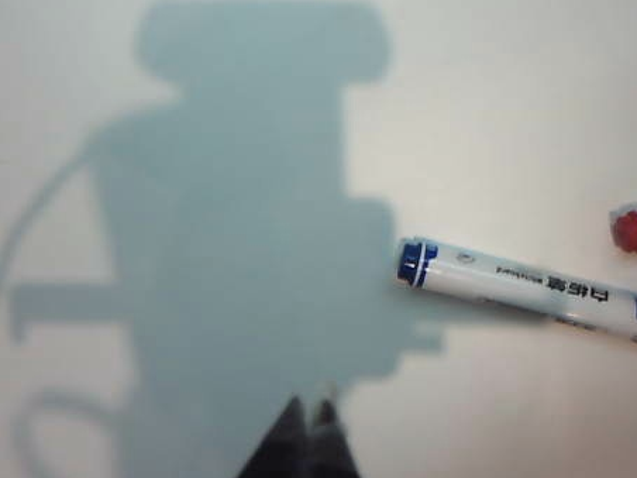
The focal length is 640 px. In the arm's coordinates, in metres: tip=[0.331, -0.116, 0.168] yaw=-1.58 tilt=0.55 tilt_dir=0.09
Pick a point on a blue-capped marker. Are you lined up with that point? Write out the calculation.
Blue-capped marker: pixel (433, 265)
Going straight down, the gripper lands at: (367, 288)
Offset right in the picture ≈ 0.023 m
Offset up in the picture ≈ 0.010 m
Picture right, in the arm's axes = (cos(yaw), sin(yaw)) = (cos(-1.58), sin(-1.58)) = (-0.009, -1.000)
Picture up, in the arm's axes = (-sin(yaw), cos(yaw)) = (1.000, -0.009)
Move = offset right * picture right + offset up * picture up = 0.023 * (-0.009, -1.000) + 0.010 * (1.000, -0.009) = (0.010, -0.023) m
Target = tip + move = (0.331, -0.116) + (0.010, -0.023) = (0.341, -0.139) m
Distance to move = sqrt(0.010^2 + (-0.023)^2) = 0.025 m
Lined up (within 0.02 m)? 0.025 >= 0.02, so no
